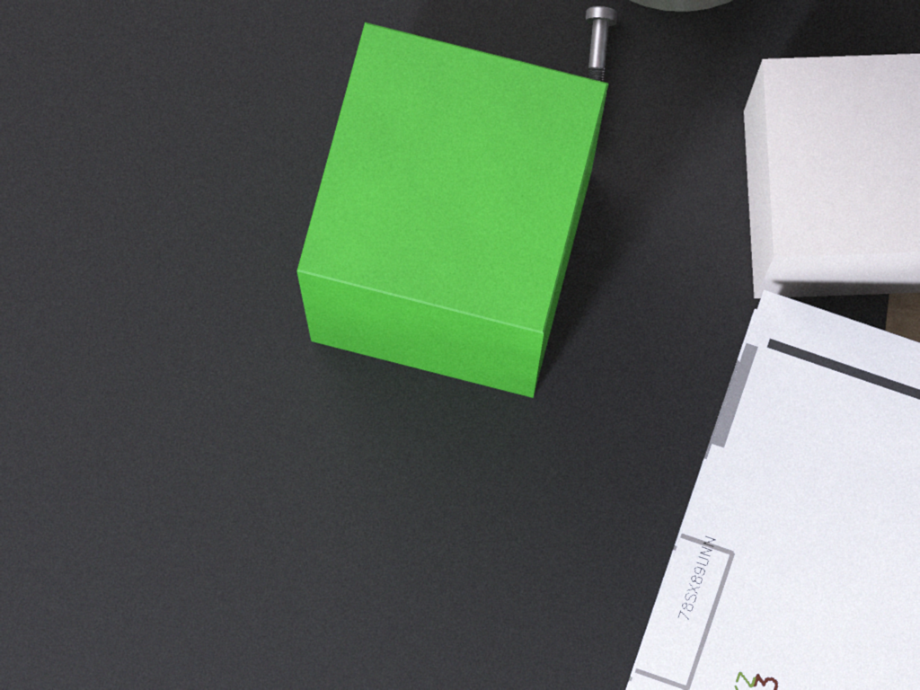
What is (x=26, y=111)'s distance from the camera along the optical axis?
0.795 meters

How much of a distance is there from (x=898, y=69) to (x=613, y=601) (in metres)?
0.142

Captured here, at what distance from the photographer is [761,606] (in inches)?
29.50

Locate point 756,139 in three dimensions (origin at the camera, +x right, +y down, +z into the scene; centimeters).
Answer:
(7.0, -4.8, 76.8)

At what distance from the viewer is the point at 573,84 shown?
0.713 metres

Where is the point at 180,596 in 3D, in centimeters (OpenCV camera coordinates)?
(-6.6, 6.0, 77.3)

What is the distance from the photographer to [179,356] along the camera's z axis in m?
0.784

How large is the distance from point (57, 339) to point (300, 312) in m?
0.059

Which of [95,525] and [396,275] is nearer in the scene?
[396,275]

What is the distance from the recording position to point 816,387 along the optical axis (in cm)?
75.9

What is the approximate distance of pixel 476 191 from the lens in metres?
0.708

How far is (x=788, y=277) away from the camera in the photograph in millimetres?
764

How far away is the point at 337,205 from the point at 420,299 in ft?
0.091

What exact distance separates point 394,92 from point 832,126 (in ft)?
0.347

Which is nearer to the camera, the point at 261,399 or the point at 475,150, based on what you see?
the point at 475,150

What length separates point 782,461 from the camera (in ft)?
2.480

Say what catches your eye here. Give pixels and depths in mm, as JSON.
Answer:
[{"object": "block", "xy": [449, 208], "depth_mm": 708}]

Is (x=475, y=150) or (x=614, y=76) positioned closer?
(x=475, y=150)
